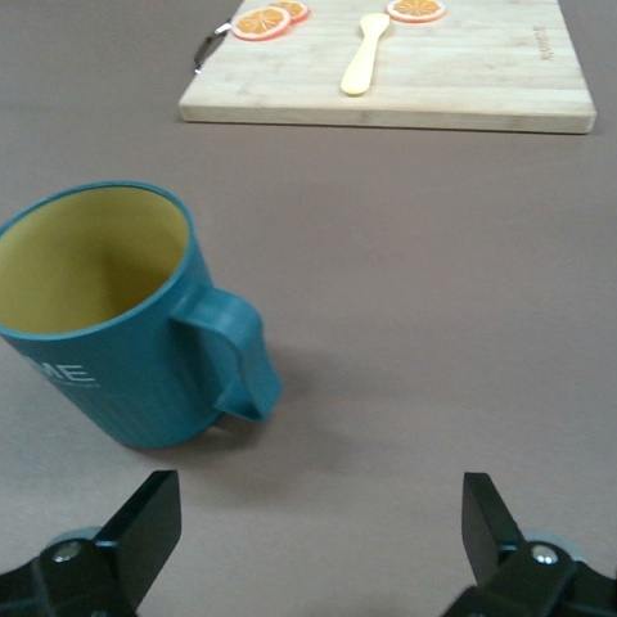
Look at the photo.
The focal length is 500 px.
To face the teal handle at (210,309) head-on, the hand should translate 4 centimeters to the left and 6 centimeters up.
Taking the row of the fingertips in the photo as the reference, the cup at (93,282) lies above it.
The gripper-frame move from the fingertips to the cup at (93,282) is 11 centimeters to the left, 7 centimeters up and 8 centimeters forward.
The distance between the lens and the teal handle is 18 centimeters.
